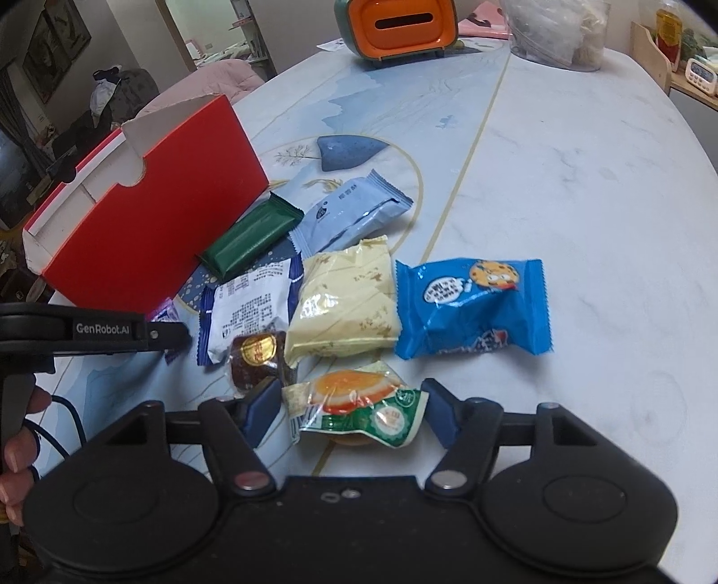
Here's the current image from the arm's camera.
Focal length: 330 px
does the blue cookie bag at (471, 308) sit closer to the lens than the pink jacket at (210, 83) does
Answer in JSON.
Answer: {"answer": true}
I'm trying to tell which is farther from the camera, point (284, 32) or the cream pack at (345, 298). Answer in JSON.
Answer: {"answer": "point (284, 32)"}
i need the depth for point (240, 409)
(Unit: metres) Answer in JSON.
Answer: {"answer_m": 0.098}
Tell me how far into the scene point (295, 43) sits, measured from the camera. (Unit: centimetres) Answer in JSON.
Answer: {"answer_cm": 93.7}
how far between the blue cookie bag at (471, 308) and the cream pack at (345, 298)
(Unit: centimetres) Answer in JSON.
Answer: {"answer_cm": 6.4}
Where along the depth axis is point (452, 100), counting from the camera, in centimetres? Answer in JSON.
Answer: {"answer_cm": 33.8}
